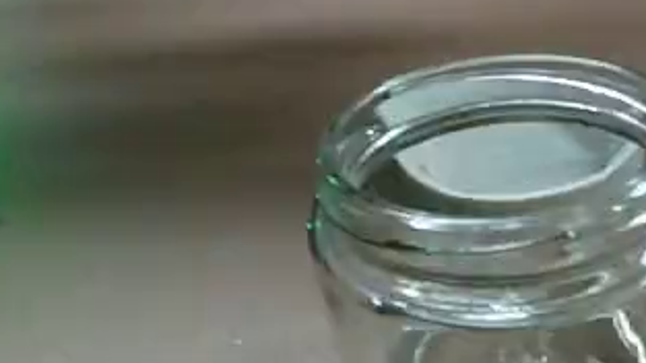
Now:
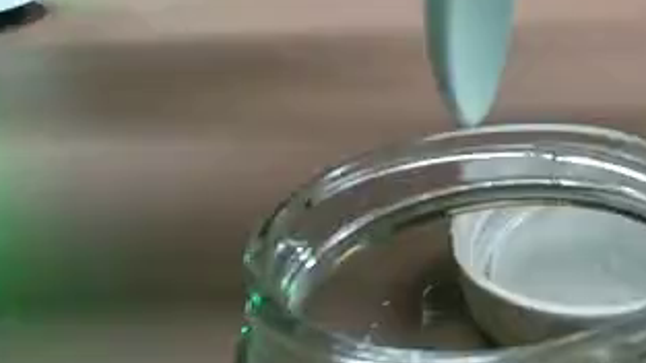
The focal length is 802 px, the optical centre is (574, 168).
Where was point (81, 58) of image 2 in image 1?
out of view
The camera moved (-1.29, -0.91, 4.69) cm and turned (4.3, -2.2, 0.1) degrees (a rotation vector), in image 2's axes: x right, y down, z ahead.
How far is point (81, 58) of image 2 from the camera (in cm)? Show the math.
Same point in image 1: out of view, so can't triangulate
Estimated depth ≈ 48.8 cm
